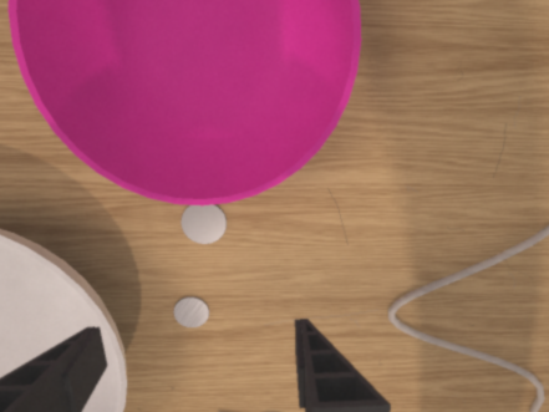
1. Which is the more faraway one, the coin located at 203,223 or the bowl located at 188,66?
The coin.
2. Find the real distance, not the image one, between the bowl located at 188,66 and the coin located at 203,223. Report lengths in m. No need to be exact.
0.08 m.
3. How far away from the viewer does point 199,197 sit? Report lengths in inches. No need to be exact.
7 in.
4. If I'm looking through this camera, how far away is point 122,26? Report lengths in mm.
177 mm.
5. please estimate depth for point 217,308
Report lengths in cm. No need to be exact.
23 cm.
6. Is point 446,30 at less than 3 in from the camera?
Nope.
